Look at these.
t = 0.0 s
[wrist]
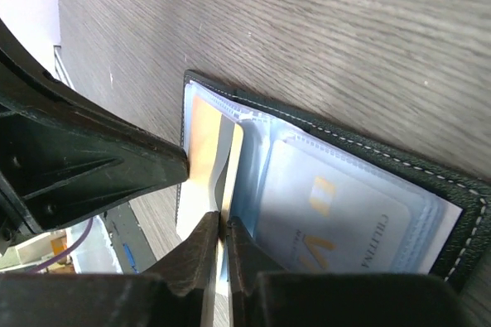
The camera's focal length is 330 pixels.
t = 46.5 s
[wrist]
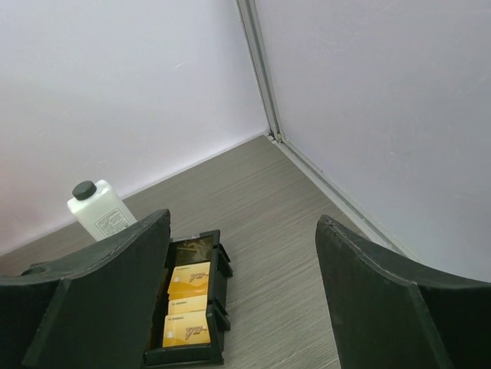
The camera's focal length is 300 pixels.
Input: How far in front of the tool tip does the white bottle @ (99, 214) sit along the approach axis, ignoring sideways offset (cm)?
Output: 19.9 centimetres
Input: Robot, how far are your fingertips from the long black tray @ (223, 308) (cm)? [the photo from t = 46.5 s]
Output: 28.9 centimetres
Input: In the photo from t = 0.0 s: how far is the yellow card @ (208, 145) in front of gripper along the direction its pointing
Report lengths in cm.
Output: 3.3 centimetres
